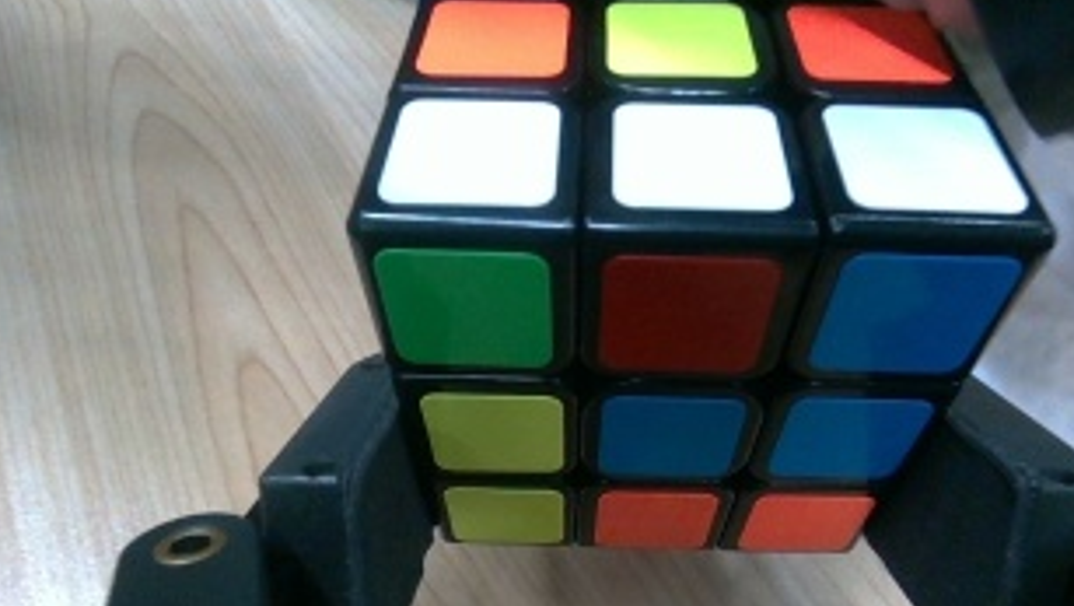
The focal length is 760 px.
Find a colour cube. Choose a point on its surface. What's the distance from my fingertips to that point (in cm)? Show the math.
Where the fingertips would meet: pixel (632, 411), depth ≈ 11.2 cm
Colour cube: pixel (687, 246), depth ≈ 5.8 cm
Ahead = object depth - fingertip depth = 5.8 - 11.2 = -5.4 cm
Right of the fingertips ≈ 0.0 cm
Down from the fingertips ≈ -1.6 cm
Straight-line distance = √(ahead² + right² + down²) = √((-5.4)² + 0.0² + (-1.6)²) = 5.6 cm
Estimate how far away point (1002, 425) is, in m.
0.07
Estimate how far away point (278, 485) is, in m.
0.06
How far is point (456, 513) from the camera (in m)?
0.09
